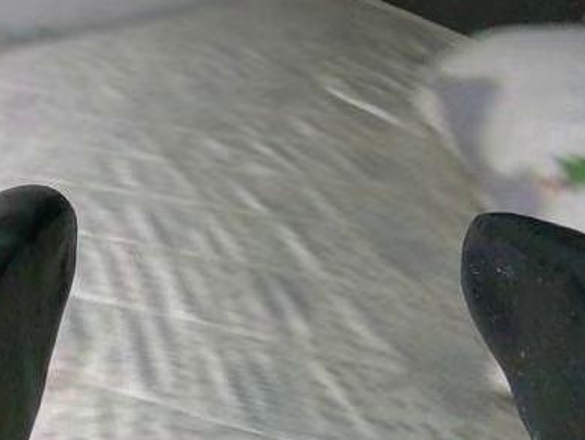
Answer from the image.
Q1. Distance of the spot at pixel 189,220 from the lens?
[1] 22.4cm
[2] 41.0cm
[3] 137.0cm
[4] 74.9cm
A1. 4

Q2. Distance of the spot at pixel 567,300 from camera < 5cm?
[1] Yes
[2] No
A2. 2

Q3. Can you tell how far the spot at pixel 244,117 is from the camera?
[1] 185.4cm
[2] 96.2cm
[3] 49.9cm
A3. 2

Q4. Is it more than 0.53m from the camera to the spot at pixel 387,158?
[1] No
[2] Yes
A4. 2

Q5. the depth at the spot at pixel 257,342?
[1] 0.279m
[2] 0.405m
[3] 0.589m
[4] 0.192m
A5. 3

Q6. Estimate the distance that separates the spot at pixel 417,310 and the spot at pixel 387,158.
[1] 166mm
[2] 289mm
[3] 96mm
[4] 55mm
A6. 2

